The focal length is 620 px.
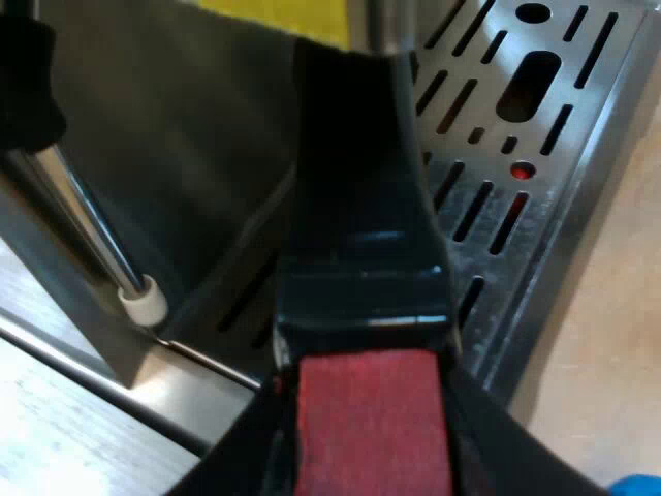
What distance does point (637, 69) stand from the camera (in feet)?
1.02

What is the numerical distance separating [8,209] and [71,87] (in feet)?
0.12

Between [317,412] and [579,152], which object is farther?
[579,152]

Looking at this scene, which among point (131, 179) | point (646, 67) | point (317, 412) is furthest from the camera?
point (646, 67)

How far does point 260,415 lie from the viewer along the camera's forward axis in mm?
93

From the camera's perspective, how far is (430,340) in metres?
0.09

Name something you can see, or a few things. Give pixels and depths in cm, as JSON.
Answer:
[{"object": "handle", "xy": [356, 207], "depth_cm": 9.7}]

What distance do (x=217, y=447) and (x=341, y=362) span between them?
0.067ft

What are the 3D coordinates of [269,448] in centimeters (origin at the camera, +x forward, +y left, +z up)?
(8.7, 1.0, -2.6)

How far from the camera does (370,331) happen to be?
85mm

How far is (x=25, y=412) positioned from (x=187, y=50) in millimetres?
144

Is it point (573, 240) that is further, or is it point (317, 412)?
point (573, 240)

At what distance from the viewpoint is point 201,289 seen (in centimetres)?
24.8

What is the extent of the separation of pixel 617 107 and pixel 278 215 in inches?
6.57

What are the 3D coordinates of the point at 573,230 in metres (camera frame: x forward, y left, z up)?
(0.260, -0.097, 0.014)

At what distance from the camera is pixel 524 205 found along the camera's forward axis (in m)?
0.27

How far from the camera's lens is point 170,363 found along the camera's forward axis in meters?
0.23

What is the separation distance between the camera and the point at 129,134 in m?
0.18
